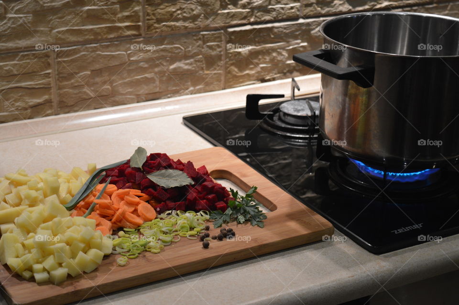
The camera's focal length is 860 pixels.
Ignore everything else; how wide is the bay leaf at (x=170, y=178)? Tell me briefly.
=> I'd say 25 mm.
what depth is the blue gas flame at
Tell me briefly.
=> It's roughly 1201 mm from the lens.
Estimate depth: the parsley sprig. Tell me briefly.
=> 1122 mm from the camera.
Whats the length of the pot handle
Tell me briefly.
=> Around 108 mm, longest side.
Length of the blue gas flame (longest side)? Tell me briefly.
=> I'd put the blue gas flame at 120 mm.
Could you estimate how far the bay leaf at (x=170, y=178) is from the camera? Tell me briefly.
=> About 1154 mm from the camera.
